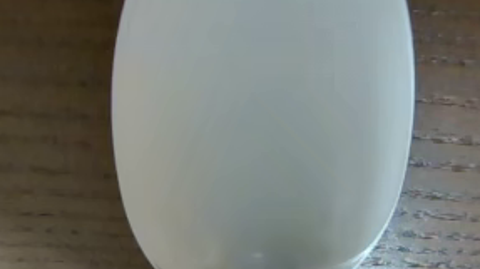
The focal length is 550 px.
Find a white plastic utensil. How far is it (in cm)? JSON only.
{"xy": [263, 62], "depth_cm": 6.2}
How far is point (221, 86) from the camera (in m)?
0.063
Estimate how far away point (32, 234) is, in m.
0.079
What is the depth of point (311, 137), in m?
0.067
